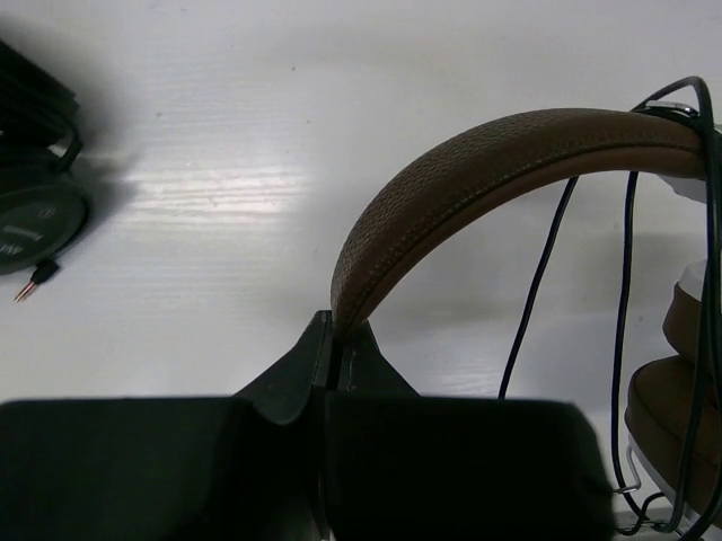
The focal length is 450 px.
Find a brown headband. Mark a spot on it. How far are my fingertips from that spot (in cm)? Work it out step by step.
Where the fingertips would meet: pixel (342, 324), depth ≈ 14.9 cm
Brown headband: pixel (514, 154), depth ≈ 10.5 cm
Forward = object depth - fingertip depth = 10.5 - 14.9 = -4.4 cm
Right of the fingertips ≈ 4.3 cm
Down from the fingertips ≈ -4.5 cm
Straight-line distance = √(forward² + right² + down²) = √((-4.4)² + 4.3² + (-4.5)²) = 7.6 cm
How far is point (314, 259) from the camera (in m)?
0.252
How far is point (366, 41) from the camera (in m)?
0.239
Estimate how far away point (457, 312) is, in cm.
26.6
